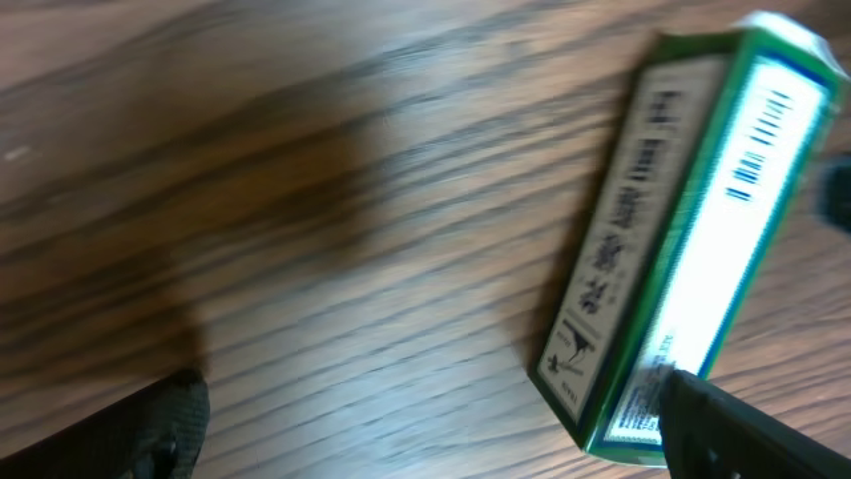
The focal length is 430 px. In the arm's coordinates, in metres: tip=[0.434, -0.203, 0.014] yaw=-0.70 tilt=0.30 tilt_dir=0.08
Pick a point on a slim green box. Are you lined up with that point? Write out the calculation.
Slim green box: at (739, 88)
Going straight down, the gripper lands at: (407, 350)
Gap right in the picture ~ 0.059 m
Gap up in the picture ~ 0.064 m
Picture right, in the arm's axes = (cos(yaw), sin(yaw)) = (cos(-0.70), sin(-0.70)) = (0.765, -0.644)
Picture up, in the arm's axes = (-sin(yaw), cos(yaw)) = (0.644, 0.765)
Move = gap right * picture right + gap up * picture up = 0.059 * (0.765, -0.644) + 0.064 * (0.644, 0.765) = (0.086, 0.011) m
New position = tip + move = (0.434, -0.203) + (0.086, 0.011) = (0.520, -0.192) m
Distance to move = sqrt(0.086**2 + 0.011**2) = 0.087 m
Lined up (within 0.02 m)? 0.087 >= 0.02, so no
